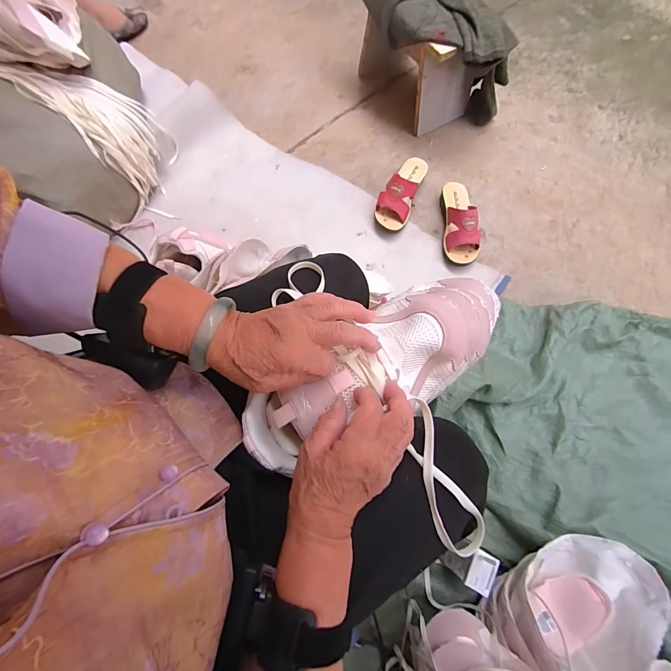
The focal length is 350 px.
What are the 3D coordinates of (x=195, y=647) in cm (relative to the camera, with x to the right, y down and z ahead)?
(-8.7, 19.4, 21.6)

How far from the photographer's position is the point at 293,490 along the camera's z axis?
27.1 cm

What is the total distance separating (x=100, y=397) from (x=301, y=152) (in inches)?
36.16

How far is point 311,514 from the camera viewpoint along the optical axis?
0.252m

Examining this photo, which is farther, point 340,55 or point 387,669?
point 340,55

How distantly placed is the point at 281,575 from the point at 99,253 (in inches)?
10.42

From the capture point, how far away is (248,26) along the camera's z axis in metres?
1.124

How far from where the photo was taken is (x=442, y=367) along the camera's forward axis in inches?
13.65

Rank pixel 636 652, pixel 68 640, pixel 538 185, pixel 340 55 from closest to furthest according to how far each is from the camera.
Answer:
pixel 68 640 < pixel 636 652 < pixel 538 185 < pixel 340 55

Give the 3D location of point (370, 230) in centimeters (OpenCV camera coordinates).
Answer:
(8.9, -26.6, 87.7)

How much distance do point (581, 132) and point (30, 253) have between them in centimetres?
127.3

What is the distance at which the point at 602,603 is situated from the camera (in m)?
0.512

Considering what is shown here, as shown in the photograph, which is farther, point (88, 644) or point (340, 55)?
point (340, 55)

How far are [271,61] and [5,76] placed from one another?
68.2 centimetres

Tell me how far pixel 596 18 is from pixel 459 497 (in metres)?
1.586

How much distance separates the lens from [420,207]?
0.901 metres

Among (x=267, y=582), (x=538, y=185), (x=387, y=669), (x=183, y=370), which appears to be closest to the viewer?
(x=267, y=582)

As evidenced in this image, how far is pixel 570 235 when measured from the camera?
86.4cm

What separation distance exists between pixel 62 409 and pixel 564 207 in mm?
1084

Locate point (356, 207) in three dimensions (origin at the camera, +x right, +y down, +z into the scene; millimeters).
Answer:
(54, -328, 887)

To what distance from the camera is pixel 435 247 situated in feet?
2.787

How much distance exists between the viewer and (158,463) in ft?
0.710
